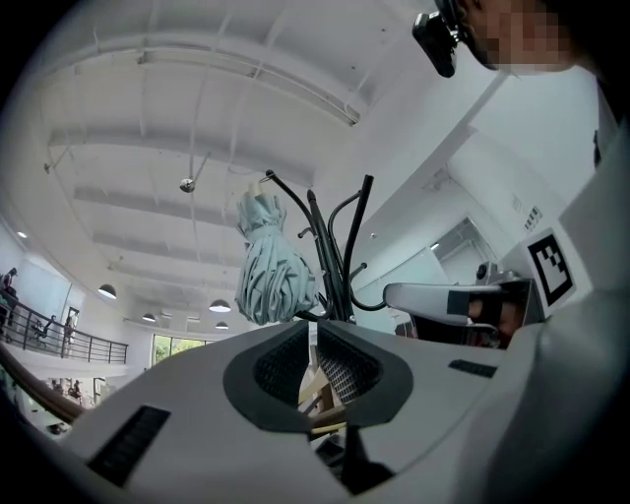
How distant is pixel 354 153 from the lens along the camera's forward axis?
1565mm

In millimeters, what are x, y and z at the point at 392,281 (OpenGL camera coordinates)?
(1726, -708, -3037)

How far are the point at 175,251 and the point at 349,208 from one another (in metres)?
4.091

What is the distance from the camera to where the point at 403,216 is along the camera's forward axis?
287.2cm

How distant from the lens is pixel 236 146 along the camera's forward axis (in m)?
1.695

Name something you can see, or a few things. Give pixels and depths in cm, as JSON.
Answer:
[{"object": "umbrella", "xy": [274, 265], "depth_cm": 18.0}]

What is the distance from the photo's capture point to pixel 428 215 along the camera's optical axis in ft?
7.939

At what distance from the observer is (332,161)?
1.984 metres

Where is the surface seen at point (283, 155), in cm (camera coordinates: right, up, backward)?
(-45.0, 140.0, -196.8)

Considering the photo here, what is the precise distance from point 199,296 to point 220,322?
140.5 centimetres

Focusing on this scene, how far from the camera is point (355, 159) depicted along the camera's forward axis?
1537 millimetres

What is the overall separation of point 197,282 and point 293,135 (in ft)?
15.991

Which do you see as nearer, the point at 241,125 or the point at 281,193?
the point at 241,125

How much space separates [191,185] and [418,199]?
3.758 meters

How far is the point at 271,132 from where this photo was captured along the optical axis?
164.8 cm

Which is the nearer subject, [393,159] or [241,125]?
[393,159]

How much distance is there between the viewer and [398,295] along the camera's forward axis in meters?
0.119

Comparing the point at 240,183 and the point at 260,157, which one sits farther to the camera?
the point at 240,183
